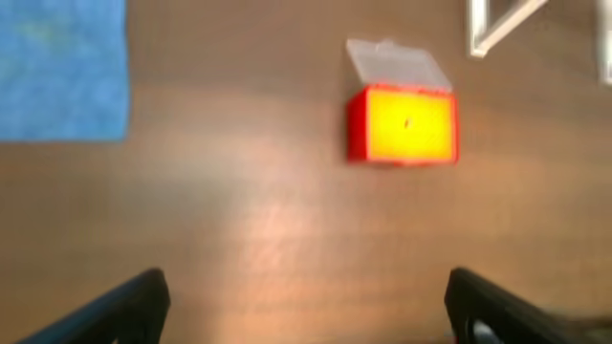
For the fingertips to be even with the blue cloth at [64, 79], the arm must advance 9.3in.
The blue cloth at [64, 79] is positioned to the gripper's left.
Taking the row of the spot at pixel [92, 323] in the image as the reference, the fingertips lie above it.
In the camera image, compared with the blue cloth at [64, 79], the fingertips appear lower.
